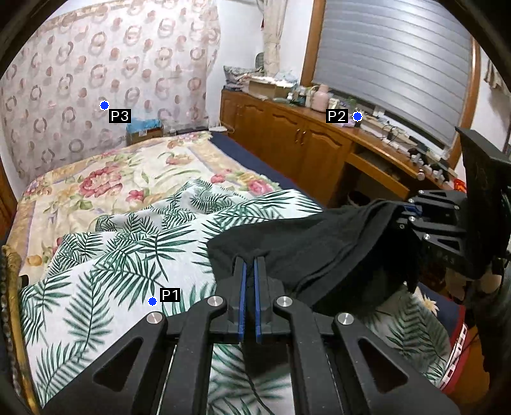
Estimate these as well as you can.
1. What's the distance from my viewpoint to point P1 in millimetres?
183 mm.
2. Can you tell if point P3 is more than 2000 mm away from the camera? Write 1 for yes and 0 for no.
0
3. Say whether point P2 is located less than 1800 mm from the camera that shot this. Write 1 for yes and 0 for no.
1
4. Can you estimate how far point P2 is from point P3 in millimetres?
2068 mm.
